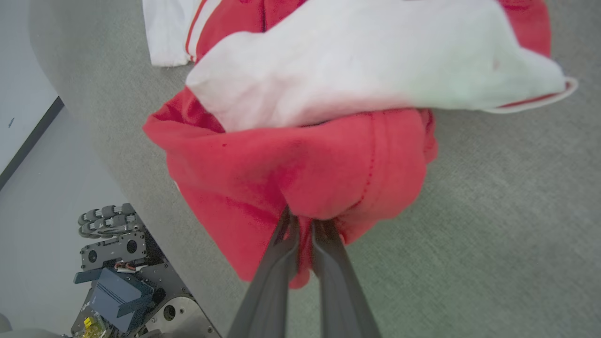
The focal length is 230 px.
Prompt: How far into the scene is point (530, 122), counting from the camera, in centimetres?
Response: Looks like 13 centimetres.

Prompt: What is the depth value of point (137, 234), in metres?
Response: 0.43 metres, roughly.

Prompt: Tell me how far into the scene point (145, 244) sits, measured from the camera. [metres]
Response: Maybe 0.43 metres.

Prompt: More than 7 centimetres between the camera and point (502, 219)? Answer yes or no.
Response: Yes

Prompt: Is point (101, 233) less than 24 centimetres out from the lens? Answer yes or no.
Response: No

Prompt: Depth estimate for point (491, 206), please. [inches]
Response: Estimated at 5 inches.

